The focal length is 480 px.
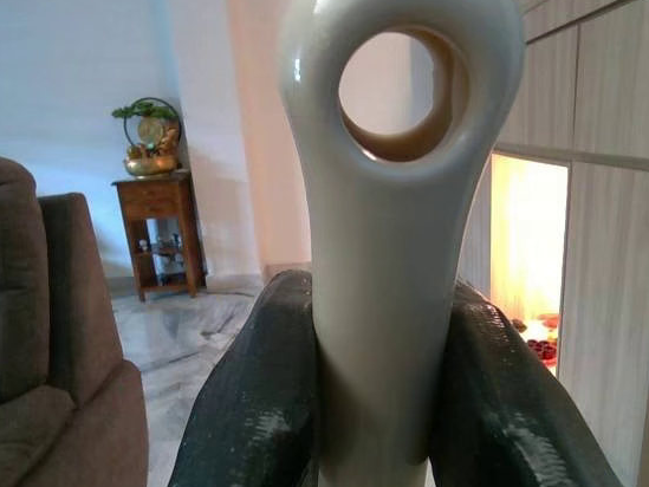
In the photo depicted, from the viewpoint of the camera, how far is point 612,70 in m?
1.018

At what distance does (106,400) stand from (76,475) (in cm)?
13.9

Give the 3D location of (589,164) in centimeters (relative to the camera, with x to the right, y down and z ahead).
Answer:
(64.1, -19.0, 115.2)

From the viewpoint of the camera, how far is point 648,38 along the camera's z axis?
0.888 meters

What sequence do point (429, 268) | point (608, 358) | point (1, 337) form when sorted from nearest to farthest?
point (429, 268) < point (1, 337) < point (608, 358)

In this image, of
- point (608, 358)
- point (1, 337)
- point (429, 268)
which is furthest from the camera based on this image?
point (608, 358)

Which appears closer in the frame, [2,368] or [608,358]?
[2,368]

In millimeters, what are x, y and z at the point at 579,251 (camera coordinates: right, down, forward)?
(658, 19, 1222)

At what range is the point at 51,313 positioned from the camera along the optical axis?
0.875 m

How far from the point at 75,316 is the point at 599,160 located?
1.166m

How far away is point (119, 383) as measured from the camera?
975 millimetres

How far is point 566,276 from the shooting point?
1.306 meters

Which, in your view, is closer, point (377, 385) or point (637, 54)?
point (377, 385)

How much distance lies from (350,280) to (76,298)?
970mm

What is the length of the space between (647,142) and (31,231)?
1.143 meters

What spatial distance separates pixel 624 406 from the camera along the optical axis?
1.057m

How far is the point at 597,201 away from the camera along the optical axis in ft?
3.681

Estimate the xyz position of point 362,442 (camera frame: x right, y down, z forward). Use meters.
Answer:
(0.006, 0.031, 0.073)

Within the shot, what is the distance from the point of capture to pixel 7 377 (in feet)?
2.656

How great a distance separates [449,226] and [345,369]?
2.5 centimetres

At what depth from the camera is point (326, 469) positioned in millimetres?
78
